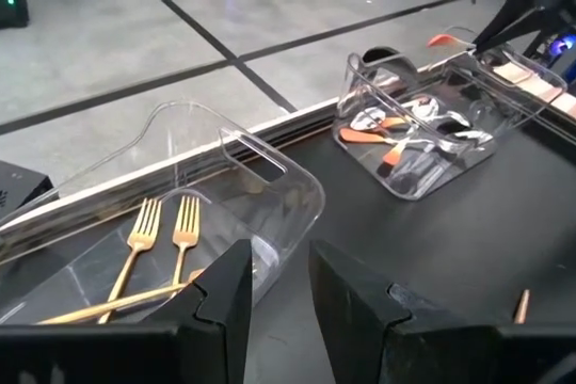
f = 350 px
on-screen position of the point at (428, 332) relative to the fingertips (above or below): below
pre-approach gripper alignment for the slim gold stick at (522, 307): right by 25.6 cm, down by 16.3 cm
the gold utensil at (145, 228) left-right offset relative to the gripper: left by 11.3 cm
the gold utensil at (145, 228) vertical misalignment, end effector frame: down by 9.1 cm
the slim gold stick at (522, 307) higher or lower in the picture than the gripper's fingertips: lower
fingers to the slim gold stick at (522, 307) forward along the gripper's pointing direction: 18.2 cm
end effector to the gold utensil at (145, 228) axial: 20.9 cm
